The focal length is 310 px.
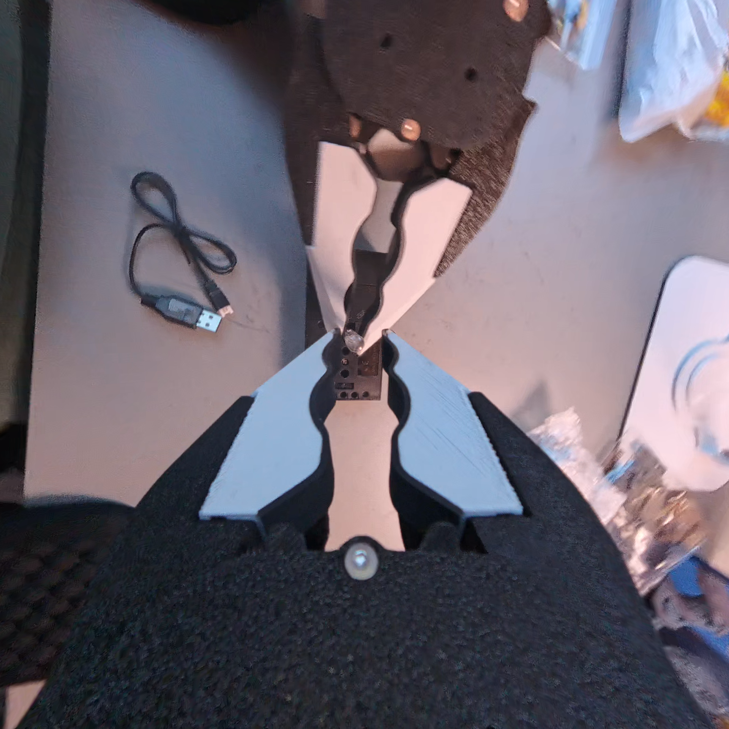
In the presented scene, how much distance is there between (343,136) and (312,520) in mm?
133

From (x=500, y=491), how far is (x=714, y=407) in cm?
40.9

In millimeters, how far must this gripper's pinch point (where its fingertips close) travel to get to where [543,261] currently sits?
200

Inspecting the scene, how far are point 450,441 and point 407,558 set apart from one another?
33 millimetres

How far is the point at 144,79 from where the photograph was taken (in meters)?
0.187

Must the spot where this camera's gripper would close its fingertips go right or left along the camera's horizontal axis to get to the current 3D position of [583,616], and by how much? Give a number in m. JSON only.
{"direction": "right", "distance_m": 0.035}

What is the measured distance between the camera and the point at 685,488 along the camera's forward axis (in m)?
0.332

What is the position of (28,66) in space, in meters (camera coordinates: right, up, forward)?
(-0.193, 0.172, 0.176)

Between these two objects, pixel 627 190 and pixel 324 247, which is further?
pixel 627 190

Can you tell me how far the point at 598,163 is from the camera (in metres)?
0.255

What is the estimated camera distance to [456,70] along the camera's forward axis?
105 millimetres

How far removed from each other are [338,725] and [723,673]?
1.592 feet

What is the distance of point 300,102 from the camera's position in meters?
0.112

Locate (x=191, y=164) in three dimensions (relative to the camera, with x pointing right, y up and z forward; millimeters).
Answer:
(-113, 130, 199)

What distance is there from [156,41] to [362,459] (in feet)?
1.019

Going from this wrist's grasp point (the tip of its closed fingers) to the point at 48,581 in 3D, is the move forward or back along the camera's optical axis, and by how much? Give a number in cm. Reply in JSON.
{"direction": "forward", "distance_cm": 5.2}

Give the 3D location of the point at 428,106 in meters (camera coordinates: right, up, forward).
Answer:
(0.023, 0.093, 0.110)

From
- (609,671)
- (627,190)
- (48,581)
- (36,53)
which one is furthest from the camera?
(627,190)

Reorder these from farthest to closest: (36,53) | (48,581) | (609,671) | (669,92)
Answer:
(669,92)
(48,581)
(36,53)
(609,671)

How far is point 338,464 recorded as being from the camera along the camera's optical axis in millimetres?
253

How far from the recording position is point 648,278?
0.283 m

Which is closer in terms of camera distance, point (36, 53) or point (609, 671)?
point (609, 671)

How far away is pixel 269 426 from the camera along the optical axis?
0.083 m

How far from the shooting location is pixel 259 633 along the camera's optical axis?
44 millimetres

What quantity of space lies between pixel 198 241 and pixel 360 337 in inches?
5.39

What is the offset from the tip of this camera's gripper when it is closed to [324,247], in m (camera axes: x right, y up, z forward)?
(-0.019, 0.040, -0.011)

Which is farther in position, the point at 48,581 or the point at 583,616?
the point at 48,581
